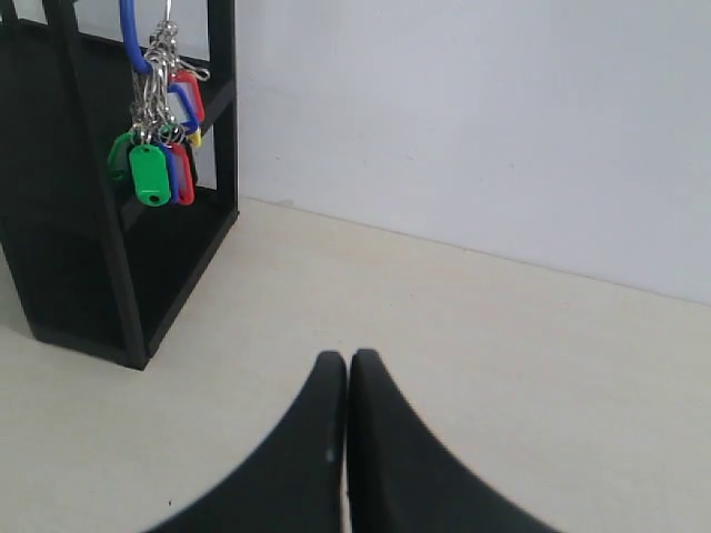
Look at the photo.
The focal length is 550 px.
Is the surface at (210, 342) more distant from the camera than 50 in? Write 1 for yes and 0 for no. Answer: 0
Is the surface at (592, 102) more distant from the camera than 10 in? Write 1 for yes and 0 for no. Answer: 1
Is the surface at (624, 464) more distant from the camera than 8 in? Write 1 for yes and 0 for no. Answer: 1
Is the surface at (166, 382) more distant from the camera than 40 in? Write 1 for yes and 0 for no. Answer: 0
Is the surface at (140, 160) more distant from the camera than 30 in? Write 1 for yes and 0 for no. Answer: 0
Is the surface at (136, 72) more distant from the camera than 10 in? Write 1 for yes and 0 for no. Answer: 1
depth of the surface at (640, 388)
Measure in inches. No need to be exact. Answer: 21 in
